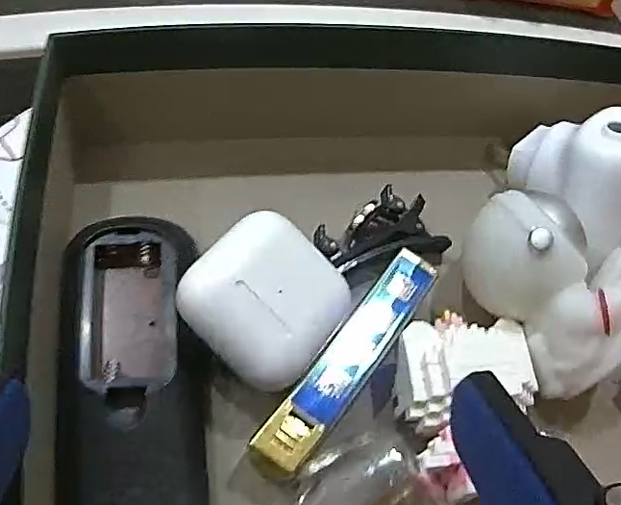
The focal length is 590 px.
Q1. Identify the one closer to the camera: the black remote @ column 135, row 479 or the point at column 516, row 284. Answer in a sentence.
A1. It looks like the black remote @ column 135, row 479 is nearer.

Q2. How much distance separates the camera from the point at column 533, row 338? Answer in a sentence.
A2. The depth is 0.175 m.

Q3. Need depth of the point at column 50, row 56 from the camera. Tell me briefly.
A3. About 0.165 m from the camera.

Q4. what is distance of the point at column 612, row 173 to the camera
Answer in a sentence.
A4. It's about 0.178 m away.

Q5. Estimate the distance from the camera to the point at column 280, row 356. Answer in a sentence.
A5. That's 0.156 m.

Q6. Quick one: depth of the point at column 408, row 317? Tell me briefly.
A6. Somewhere near 0.175 m.

